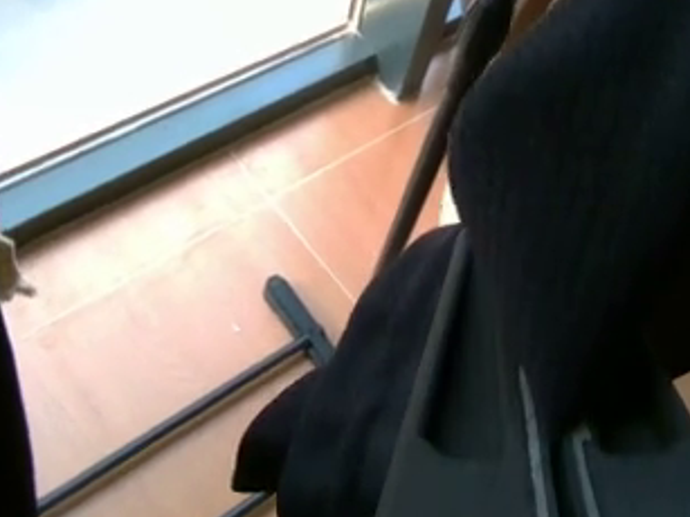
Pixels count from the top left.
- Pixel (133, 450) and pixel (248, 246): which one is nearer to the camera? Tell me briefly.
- Pixel (133, 450).
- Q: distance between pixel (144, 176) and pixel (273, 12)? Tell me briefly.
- roughly 0.37 metres
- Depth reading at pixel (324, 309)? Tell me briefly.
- About 1.24 metres.
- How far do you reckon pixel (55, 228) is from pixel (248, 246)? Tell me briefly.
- I get 0.30 metres.
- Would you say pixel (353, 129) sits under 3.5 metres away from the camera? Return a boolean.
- true
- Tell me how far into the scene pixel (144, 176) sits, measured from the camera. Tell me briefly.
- I'd say 1.29 metres.
